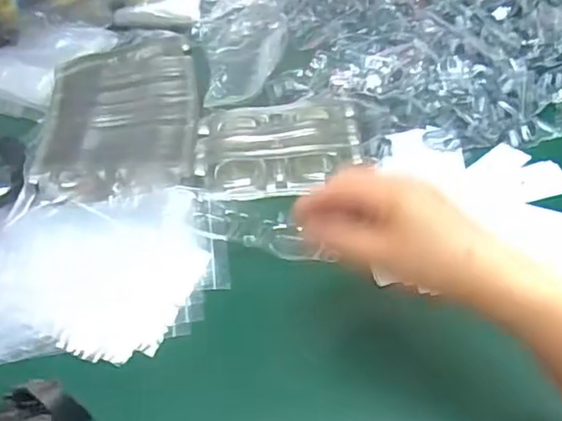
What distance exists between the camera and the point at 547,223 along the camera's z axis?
52.1cm

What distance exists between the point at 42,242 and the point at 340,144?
11.49 inches

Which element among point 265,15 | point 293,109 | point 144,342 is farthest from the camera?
point 265,15

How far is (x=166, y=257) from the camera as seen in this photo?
0.519 meters

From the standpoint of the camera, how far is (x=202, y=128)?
0.601 metres

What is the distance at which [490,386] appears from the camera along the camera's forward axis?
0.470 m

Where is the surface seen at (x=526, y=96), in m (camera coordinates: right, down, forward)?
(0.250, -0.116, 0.608)

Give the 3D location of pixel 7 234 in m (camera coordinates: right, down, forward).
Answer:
(-0.258, 0.022, 0.563)

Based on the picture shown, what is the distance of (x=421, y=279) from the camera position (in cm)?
34.5

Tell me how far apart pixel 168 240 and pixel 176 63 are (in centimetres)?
24.3

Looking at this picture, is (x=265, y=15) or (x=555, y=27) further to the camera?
(x=265, y=15)

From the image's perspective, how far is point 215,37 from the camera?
0.753 metres

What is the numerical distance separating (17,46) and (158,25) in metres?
0.180

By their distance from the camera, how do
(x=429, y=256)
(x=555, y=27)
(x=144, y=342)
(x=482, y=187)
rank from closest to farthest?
1. (x=429, y=256)
2. (x=144, y=342)
3. (x=482, y=187)
4. (x=555, y=27)

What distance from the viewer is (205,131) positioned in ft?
1.961

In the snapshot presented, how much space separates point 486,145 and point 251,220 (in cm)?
24.3

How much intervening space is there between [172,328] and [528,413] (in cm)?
28.0

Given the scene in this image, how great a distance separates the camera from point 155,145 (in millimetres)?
569

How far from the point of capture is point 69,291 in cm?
50.3

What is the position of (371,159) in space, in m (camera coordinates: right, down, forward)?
(0.088, -0.050, 0.580)

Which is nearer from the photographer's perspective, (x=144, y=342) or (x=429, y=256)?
(x=429, y=256)

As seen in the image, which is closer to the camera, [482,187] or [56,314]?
[56,314]
